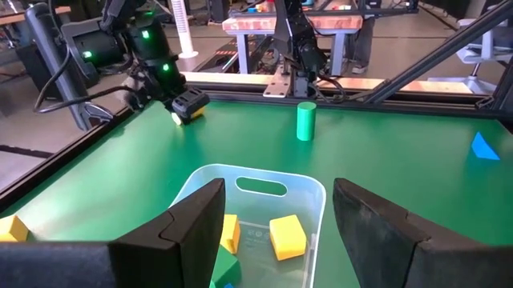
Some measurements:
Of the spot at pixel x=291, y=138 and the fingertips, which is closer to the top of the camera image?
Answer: the spot at pixel x=291, y=138
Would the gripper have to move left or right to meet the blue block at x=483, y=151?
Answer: right
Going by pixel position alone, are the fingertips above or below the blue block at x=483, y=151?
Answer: below
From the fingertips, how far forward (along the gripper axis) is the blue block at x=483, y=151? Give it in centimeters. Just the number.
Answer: 26.0
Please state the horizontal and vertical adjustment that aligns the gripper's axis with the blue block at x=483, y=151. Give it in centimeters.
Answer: 32.3 to the right; 8.2 down
